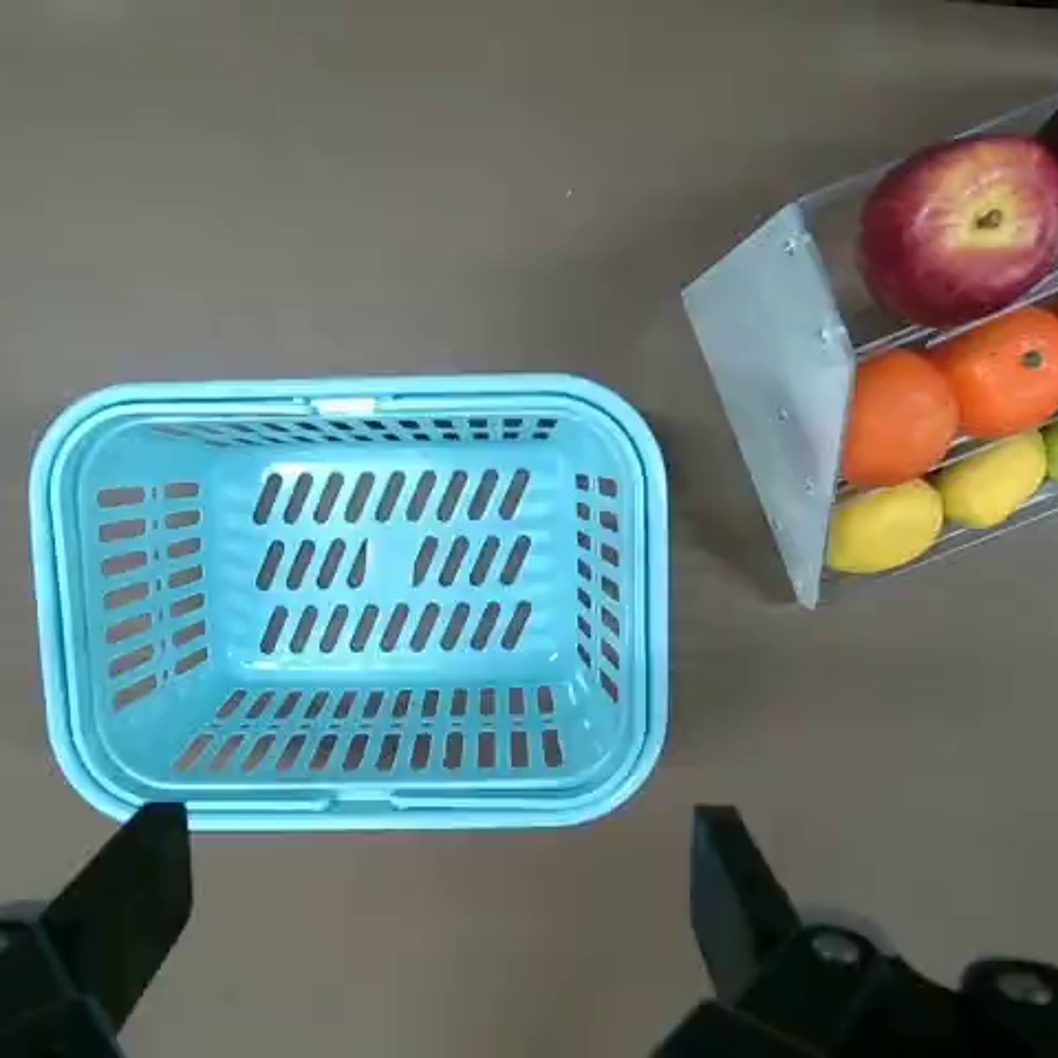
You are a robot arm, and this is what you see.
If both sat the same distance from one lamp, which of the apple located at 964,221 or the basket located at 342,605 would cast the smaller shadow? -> the apple
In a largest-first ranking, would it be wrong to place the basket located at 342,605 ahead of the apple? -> no
